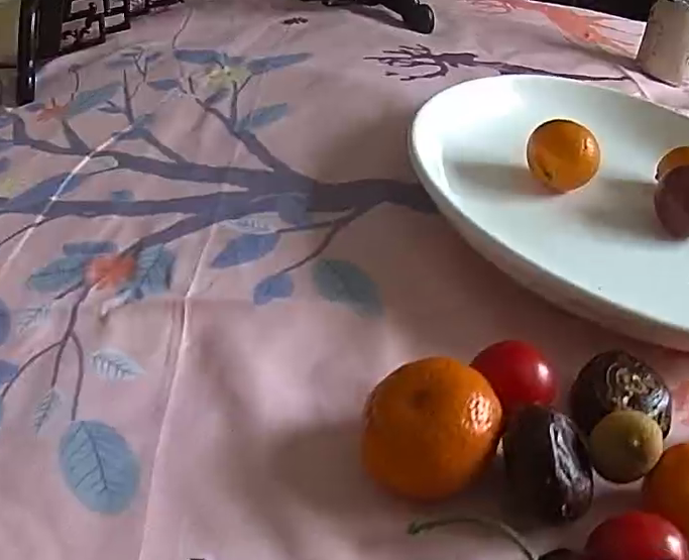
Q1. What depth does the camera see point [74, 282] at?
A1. 27.0 cm.

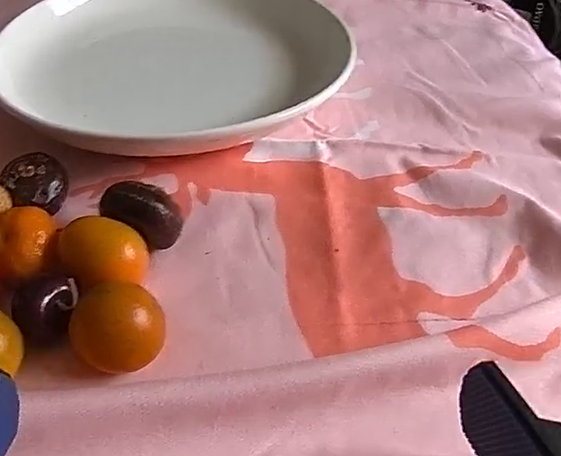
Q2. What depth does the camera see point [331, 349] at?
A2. 21.8 cm.

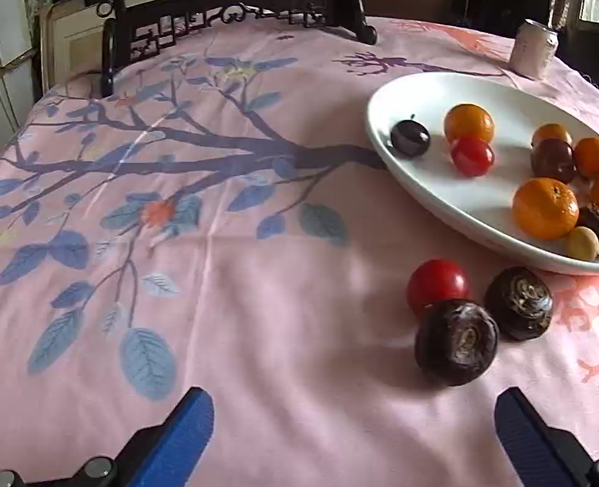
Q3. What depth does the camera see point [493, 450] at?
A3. 13.2 cm.

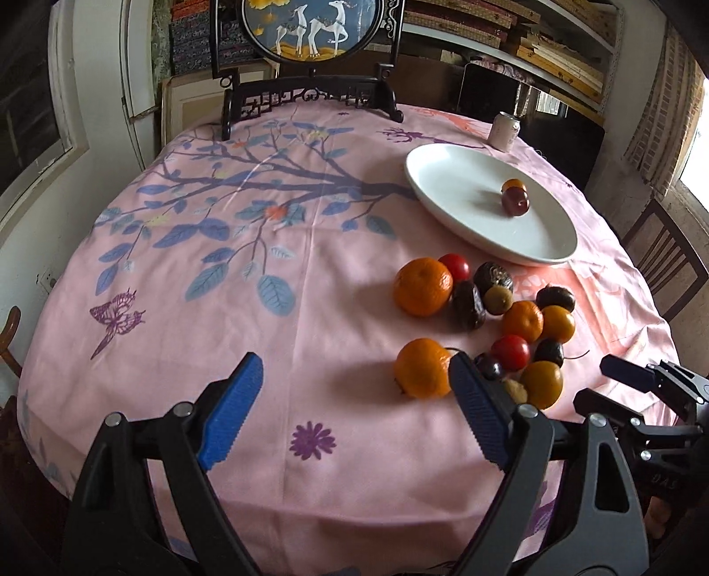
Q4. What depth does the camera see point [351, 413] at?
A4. 15.4 cm.

